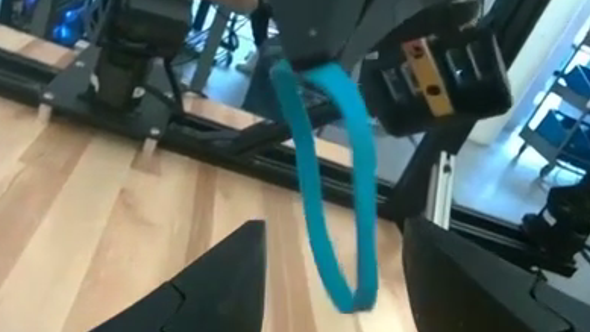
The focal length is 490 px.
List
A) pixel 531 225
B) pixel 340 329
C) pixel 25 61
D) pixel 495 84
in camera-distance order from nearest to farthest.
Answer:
pixel 495 84 → pixel 340 329 → pixel 25 61 → pixel 531 225

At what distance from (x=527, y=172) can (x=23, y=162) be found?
167.53 inches

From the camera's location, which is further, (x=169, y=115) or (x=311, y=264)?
(x=169, y=115)

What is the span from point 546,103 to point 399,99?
4339mm

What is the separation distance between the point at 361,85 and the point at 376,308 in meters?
0.283

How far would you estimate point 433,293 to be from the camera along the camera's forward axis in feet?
0.295

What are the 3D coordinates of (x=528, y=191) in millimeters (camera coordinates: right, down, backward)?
(1715, 189, -3593)

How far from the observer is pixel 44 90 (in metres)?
0.486

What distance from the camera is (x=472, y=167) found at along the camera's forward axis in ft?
11.705

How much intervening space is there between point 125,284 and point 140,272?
0.018 metres

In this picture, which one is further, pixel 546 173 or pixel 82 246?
pixel 546 173

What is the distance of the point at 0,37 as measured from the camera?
601mm

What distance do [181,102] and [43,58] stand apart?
182mm

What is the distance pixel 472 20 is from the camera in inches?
7.40

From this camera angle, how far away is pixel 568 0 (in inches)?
146.66

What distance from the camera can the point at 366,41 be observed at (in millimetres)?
129

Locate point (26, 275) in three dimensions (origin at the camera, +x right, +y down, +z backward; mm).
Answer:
(-176, 72, -323)

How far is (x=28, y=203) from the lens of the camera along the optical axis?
379 mm

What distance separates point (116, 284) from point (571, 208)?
22.53 inches

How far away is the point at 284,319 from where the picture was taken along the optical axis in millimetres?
386

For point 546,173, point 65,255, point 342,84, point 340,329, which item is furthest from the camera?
point 546,173

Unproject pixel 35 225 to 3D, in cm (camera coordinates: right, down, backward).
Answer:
(-19.2, 4.4, -36.3)

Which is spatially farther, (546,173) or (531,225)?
(546,173)
